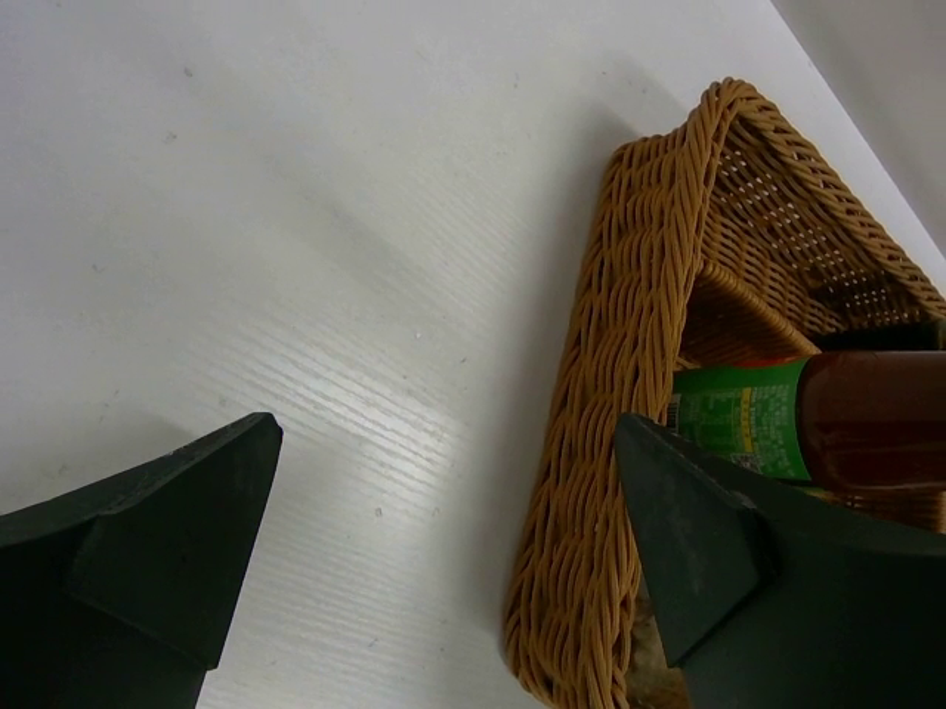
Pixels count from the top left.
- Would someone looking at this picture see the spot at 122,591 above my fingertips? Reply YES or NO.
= NO.
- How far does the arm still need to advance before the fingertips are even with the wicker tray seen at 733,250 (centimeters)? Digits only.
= 18.3
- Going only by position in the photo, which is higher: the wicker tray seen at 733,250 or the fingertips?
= The wicker tray seen at 733,250.
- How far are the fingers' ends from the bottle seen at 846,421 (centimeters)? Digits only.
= 14.1
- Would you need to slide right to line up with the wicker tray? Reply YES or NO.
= YES.
